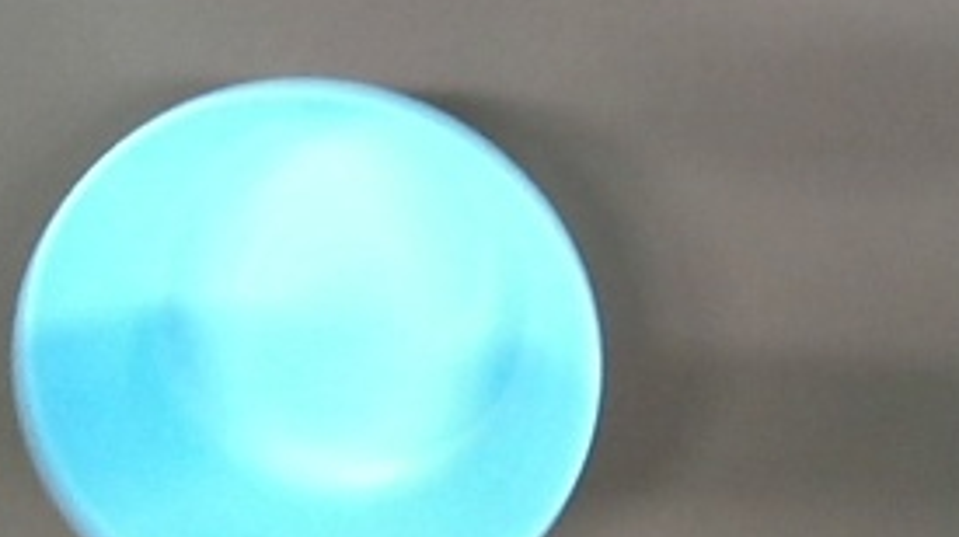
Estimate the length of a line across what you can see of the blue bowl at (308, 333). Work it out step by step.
Real size ≈ 12.1 cm
Opposite edges: (15, 362), (598, 362)
Apparent size = 598 - 15 = 583 px
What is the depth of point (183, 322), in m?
0.306
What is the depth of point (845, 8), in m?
0.306
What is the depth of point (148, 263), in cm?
29.6
